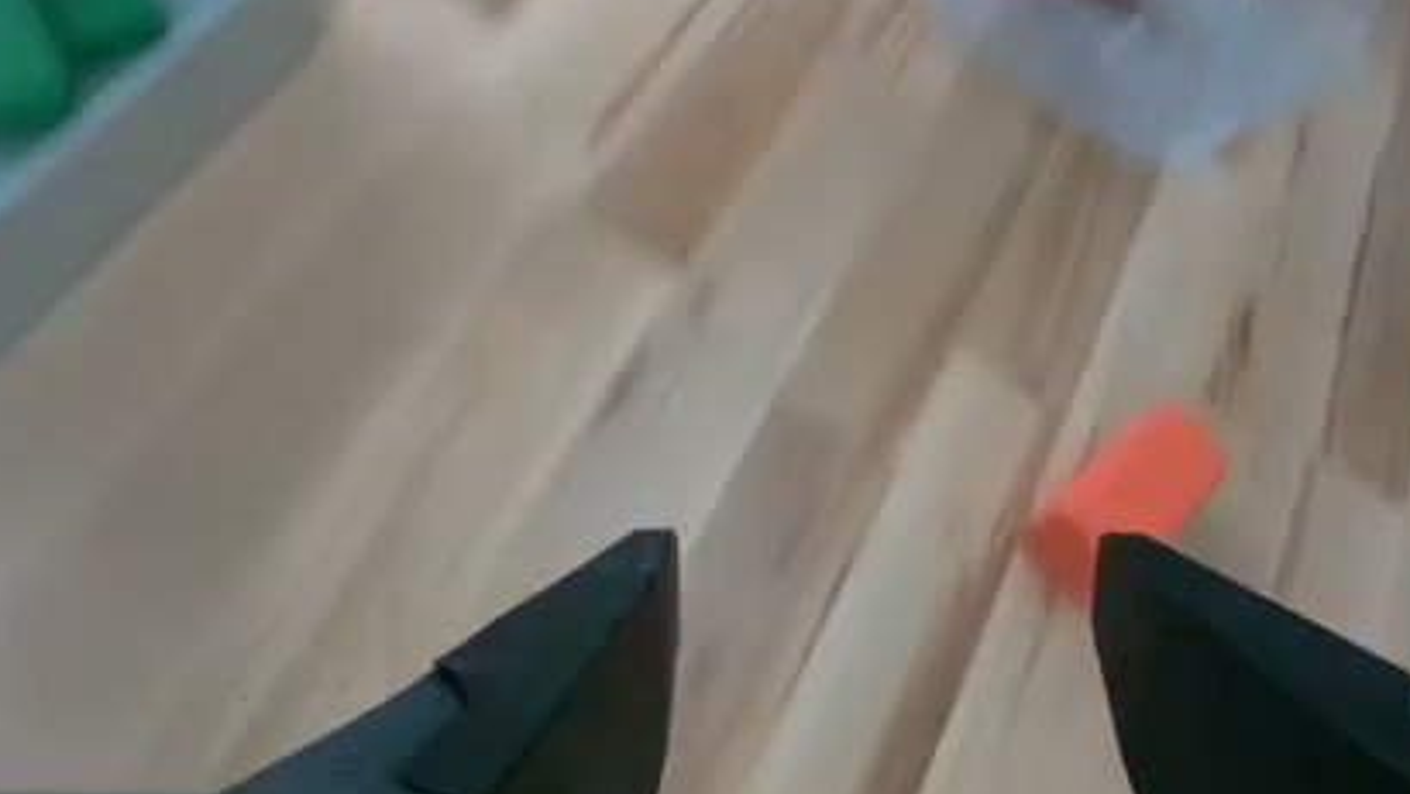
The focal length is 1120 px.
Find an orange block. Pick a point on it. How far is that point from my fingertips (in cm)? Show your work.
Where the fingertips would meet: pixel (908, 590), depth ≈ 11.0 cm
Orange block: pixel (1153, 472), depth ≈ 33.6 cm
Forward = object depth - fingertip depth = 33.6 - 11.0 = 22.6 cm
Right of the fingertips ≈ 9.5 cm
Down from the fingertips ≈ 0.4 cm
Total distance = √(forward² + right² + down²) = √(22.6² + 9.5² + 0.4²) = 24.5 cm
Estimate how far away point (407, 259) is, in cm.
31.7
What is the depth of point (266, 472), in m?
0.284
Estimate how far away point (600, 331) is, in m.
0.328
